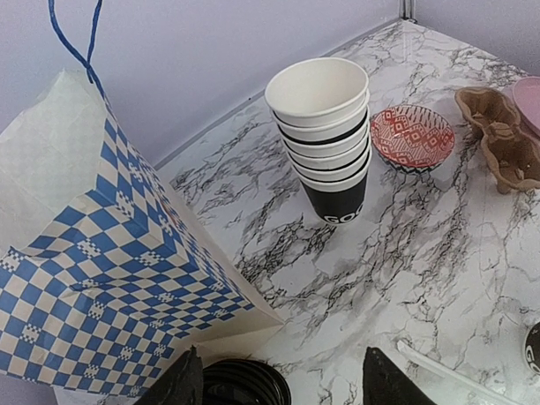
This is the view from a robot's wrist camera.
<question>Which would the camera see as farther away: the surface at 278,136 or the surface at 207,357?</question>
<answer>Looking at the surface at 278,136 and the surface at 207,357, the one further back is the surface at 278,136.</answer>
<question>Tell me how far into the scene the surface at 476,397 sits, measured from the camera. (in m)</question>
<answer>The estimated depth of the surface at 476,397 from the camera is 0.215 metres.</answer>
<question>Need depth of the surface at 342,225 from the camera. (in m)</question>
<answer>The estimated depth of the surface at 342,225 from the camera is 0.377 metres.</answer>
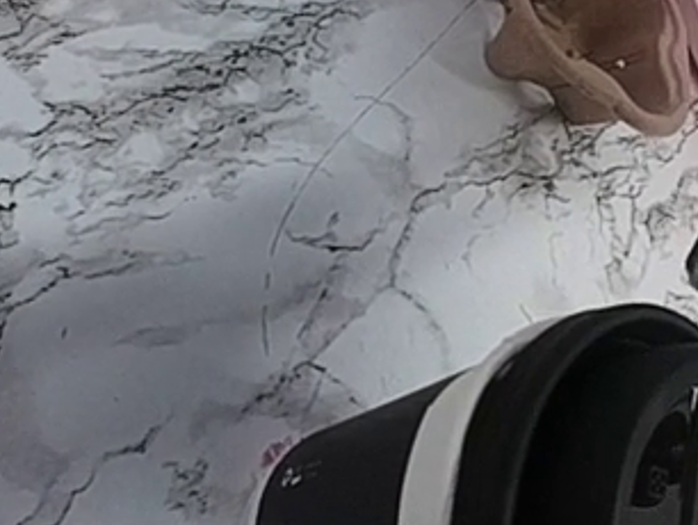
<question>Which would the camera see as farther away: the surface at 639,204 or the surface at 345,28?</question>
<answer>Looking at the surface at 639,204 and the surface at 345,28, the one further back is the surface at 639,204.</answer>
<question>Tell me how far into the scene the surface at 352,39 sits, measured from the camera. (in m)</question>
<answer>The estimated depth of the surface at 352,39 from the camera is 0.271 metres.</answer>
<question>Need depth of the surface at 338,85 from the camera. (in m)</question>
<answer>The estimated depth of the surface at 338,85 from the camera is 0.262 metres.</answer>
